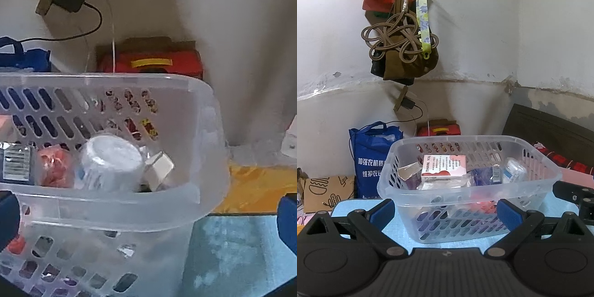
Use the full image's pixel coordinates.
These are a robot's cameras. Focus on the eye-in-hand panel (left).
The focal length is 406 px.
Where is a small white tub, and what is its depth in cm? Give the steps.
Pixel: (108, 163)
Edges: (79, 158), (145, 171)
Size in pixels = √((145 - 79)² + (171 - 158)²) = 67 px
Real size ≈ 4.2 cm
Distance = focal length · real size / size in pixels = 406 · 4.2 / 67 = 25.5 cm
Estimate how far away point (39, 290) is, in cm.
24.7
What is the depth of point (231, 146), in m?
1.200
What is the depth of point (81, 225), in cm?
18.9
